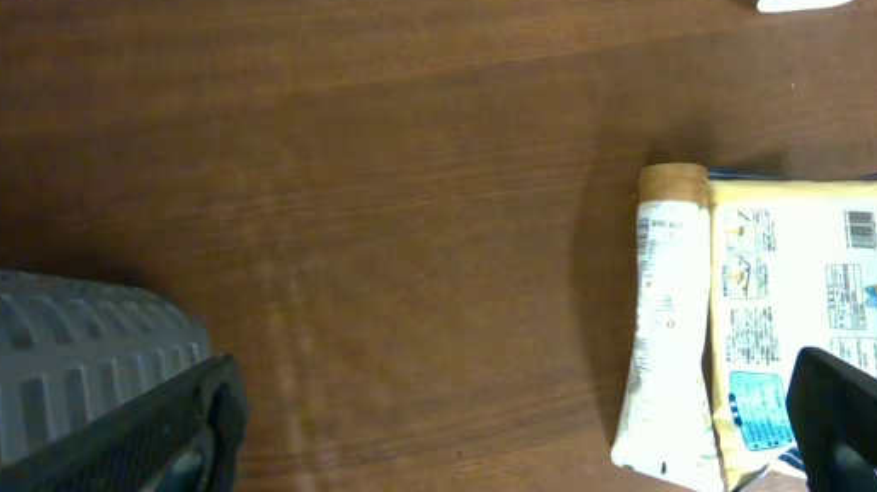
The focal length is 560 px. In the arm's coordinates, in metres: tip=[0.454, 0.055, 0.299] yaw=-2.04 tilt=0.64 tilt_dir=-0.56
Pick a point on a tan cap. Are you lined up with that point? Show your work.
Tan cap: at (673, 183)
Where the gripper would land, going straight down: (492, 308)
Error right in the image: about 0.119 m
Error up in the image: about 0.085 m
Image right, in the arm's axes = (cos(yaw), sin(yaw)) = (cos(-2.04), sin(-2.04)) = (-0.452, -0.892)
Image up, in the arm's axes = (-sin(yaw), cos(yaw)) = (0.892, -0.452)
Move = error right * image right + error up * image up = 0.119 * (-0.452, -0.892) + 0.085 * (0.892, -0.452) = (0.022, -0.145) m
New position = tip + move = (0.454, 0.055) + (0.022, -0.145) = (0.476, -0.090) m
Length of the move = sqrt(0.022^2 + (-0.145)^2) = 0.147 m
Lined up (within 0.02 m)? 0.147 >= 0.02, so no
